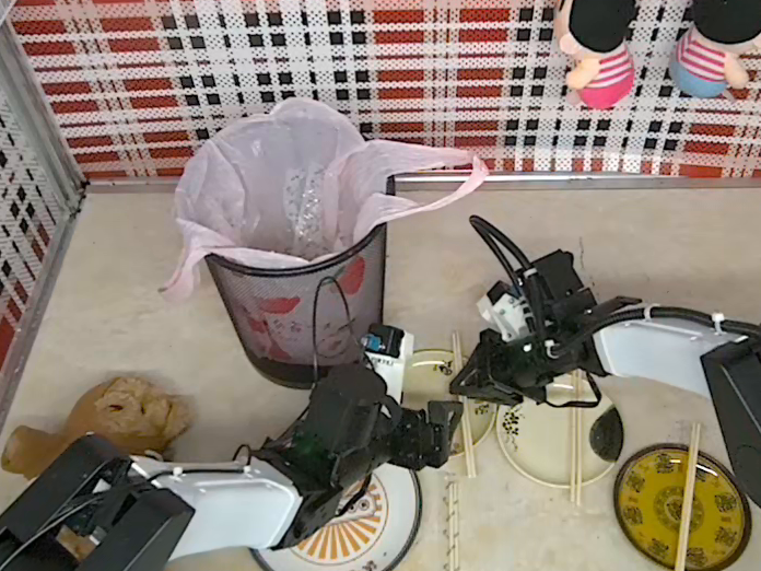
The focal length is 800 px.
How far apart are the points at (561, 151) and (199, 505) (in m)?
0.90
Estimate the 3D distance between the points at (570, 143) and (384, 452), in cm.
65.6
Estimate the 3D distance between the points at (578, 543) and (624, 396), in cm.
19.3
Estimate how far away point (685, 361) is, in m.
0.65
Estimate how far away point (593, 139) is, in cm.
126.3
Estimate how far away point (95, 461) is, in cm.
50.4
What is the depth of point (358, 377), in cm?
74.3
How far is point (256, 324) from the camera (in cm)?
90.3
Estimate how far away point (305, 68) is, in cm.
113.8
